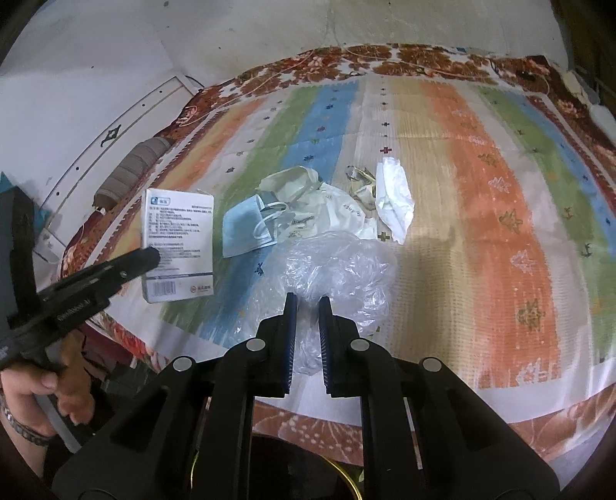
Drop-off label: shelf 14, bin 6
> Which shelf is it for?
Shelf 14
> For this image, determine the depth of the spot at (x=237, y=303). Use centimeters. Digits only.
27.7
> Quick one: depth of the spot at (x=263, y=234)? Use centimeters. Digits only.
31.2
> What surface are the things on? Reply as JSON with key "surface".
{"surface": "striped fabric cover with a floral border"}
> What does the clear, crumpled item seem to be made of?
Thin transparent plastic
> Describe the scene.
Several light items, including a crumpled clear plastic piece, a blue face mask and some white crumpled pieces, lie on a multicoloured striped cloth. Black gripper fingers reach in from the bottom, and at the left a hand holds another black gripper next to a white printed package.
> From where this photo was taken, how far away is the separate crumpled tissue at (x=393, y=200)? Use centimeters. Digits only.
27.0
